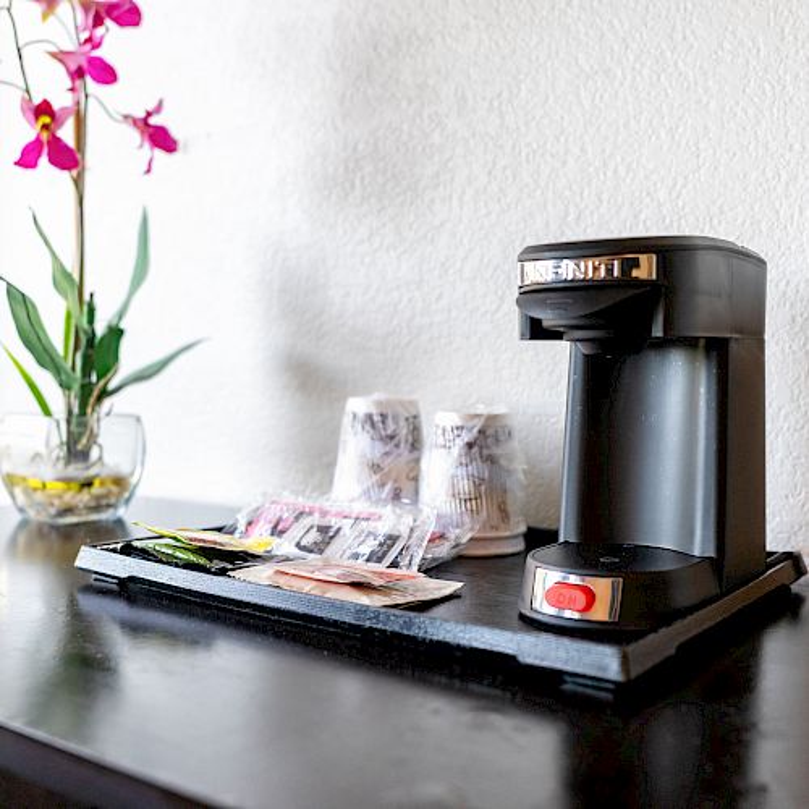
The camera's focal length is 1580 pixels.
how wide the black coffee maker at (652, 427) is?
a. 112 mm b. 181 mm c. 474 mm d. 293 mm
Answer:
a
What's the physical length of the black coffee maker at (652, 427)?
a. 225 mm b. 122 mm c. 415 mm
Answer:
a
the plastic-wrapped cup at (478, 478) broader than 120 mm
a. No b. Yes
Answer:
a
